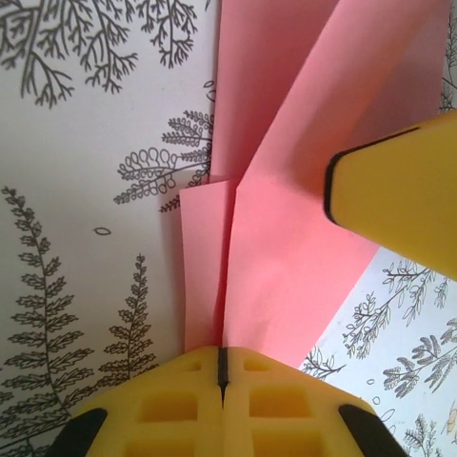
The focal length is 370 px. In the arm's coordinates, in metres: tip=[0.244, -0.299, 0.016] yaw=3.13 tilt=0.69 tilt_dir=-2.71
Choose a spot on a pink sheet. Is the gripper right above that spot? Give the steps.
Pink sheet: at (295, 266)
Going straight down, the gripper lands at: (215, 359)
Offset right in the image ≈ 0.026 m
Offset up in the image ≈ 0.021 m
Image right, in the arm's axes = (cos(yaw), sin(yaw)) = (cos(3.13), sin(3.13)) = (-1.000, 0.012)
Image up, in the arm's axes = (-sin(yaw), cos(yaw)) = (-0.012, -1.000)
Move = offset right * image right + offset up * image up = 0.026 * (-1.000, 0.012) + 0.021 * (-0.012, -1.000) = (-0.026, -0.021) m
Goal = tip + move = (0.244, -0.299) + (-0.026, -0.021) = (0.218, -0.320) m
Length of the move = sqrt((-0.026)^2 + (-0.021)^2) = 0.033 m
Lined up (within 0.02 m)? 0.033 >= 0.02, so no
